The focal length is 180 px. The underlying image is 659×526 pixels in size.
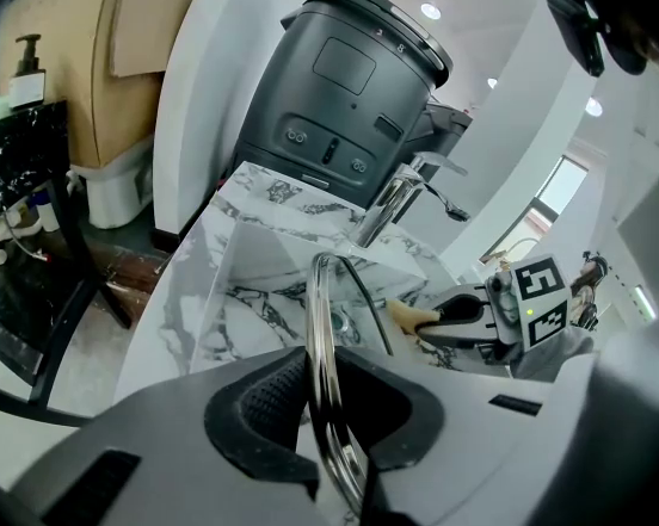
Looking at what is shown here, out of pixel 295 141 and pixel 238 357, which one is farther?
pixel 295 141

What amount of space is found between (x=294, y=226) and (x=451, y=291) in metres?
0.26

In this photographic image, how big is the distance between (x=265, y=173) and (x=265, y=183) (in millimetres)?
15

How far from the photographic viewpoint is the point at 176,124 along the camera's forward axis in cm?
31.8

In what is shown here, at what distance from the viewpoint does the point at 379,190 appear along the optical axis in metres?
0.74

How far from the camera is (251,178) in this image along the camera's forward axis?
0.21m

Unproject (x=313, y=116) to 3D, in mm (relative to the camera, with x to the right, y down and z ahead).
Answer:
(-43, -443, 451)

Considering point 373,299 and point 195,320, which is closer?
point 195,320

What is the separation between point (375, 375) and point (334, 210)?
28.0 cm

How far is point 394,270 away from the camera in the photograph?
0.33 m

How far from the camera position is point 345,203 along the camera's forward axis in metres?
0.32

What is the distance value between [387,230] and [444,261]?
313mm

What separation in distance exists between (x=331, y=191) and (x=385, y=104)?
354mm

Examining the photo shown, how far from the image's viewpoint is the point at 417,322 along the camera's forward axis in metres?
0.23

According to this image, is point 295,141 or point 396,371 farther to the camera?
point 295,141

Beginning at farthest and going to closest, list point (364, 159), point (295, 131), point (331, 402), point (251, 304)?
1. point (364, 159)
2. point (295, 131)
3. point (251, 304)
4. point (331, 402)

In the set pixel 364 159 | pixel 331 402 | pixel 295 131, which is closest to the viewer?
pixel 331 402

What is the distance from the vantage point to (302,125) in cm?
46.5

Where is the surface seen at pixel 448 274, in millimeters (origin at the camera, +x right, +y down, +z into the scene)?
(258, 26, 357)

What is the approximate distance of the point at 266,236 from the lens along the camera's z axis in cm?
23.2

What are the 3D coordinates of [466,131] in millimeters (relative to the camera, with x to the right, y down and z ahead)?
(502, -470, 481)

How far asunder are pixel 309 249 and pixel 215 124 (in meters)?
0.71

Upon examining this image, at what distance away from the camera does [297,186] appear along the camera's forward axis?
0.27 m
